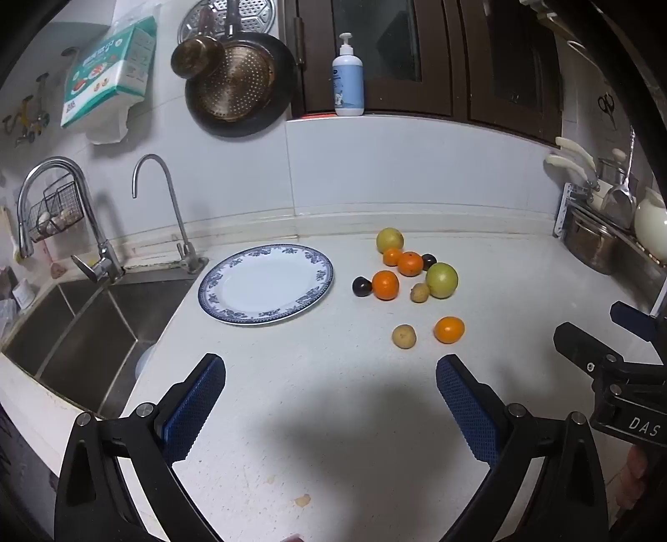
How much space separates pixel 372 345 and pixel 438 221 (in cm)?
36.4

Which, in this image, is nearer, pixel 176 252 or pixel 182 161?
pixel 182 161

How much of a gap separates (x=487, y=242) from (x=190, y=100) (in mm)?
680

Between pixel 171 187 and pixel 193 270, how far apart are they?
0.585ft

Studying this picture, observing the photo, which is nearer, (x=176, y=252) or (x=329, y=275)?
(x=329, y=275)

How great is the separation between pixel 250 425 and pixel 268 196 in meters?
0.434

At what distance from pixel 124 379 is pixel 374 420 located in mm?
628

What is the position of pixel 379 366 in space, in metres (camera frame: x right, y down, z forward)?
(0.052, 0.088, 0.259)

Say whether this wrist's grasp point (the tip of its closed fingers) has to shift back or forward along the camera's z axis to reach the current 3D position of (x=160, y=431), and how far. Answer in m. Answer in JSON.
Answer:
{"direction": "back", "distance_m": 0.077}

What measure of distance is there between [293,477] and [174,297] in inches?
18.27

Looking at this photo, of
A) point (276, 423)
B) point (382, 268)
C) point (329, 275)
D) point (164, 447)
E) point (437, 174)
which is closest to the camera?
point (164, 447)

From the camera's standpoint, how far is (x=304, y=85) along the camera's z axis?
420 millimetres

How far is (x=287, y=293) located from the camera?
0.370 meters

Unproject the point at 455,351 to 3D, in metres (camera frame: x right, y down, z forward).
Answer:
(0.144, 0.079, 0.264)

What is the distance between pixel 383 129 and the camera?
0.422m

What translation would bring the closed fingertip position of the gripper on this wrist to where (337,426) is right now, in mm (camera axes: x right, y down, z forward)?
(6, 95, 75)

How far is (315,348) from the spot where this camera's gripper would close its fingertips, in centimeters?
16.1

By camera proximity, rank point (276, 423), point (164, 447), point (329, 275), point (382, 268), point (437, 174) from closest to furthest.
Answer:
point (164, 447) < point (276, 423) < point (329, 275) < point (382, 268) < point (437, 174)

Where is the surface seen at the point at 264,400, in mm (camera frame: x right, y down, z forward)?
(-66, 117, 230)

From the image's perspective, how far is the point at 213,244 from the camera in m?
0.542

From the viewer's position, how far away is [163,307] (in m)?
0.501

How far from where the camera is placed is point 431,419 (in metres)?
0.201

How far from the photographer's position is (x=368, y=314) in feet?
1.083

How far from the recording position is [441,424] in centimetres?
19.5

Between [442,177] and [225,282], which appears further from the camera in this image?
[442,177]

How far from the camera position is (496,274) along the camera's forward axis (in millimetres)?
384

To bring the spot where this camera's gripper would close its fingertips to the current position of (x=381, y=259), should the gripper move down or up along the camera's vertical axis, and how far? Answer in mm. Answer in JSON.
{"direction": "up", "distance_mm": 76}
